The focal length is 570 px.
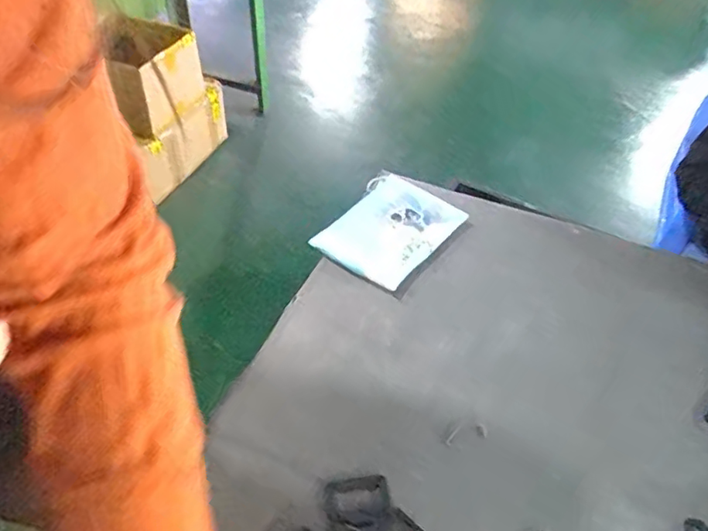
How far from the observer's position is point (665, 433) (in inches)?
21.11

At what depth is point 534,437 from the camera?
525 mm

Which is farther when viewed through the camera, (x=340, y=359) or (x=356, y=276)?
(x=356, y=276)

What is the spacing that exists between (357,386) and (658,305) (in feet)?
1.194

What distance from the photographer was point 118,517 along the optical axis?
0.771ft

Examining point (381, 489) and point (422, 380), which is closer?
point (381, 489)

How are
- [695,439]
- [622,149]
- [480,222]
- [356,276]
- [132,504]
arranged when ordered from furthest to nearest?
1. [622,149]
2. [480,222]
3. [356,276]
4. [695,439]
5. [132,504]

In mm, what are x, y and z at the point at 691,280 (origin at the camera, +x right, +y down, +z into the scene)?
(408, 18, 693)

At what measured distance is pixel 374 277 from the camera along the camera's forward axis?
2.086 feet

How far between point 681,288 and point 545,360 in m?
0.230

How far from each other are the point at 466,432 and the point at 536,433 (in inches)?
2.59

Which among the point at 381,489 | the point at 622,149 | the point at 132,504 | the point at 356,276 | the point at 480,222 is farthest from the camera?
the point at 622,149

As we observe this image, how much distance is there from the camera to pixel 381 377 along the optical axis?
0.563m

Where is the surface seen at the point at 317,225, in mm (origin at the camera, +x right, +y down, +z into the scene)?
(-124, -135, 1939)

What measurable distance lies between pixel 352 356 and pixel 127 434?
343 mm

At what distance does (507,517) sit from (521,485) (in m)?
0.032

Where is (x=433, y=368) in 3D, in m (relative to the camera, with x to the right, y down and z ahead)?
(0.080, 0.104, 0.573)

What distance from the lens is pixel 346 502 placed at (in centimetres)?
47.2

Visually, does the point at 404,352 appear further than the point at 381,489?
Yes

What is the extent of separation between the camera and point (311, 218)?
1945 mm

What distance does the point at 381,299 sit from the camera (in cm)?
63.2

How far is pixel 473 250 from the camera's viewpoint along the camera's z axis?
27.54 inches

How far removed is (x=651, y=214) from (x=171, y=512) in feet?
7.124
